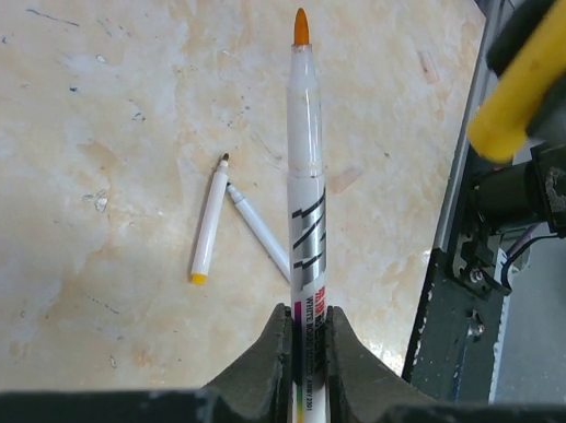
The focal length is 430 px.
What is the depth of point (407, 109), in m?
0.41
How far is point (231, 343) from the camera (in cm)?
27.0
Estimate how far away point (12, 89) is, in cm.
21.3
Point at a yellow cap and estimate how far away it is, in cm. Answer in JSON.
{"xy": [198, 279], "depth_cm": 25.5}
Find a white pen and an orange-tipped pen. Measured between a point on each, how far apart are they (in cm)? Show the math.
White pen: at (210, 219), depth ≈ 26.3 cm
Orange-tipped pen: at (300, 21), depth ≈ 9.2 cm
Offset in the image plane ≈ 6.4 cm
Depth offset = 26.3 - 9.2 = 17.1 cm
Total distance = sqrt(offset in the image plane^2 + depth offset^2) = sqrt(6.4^2 + 17.1^2) = 18.3 cm
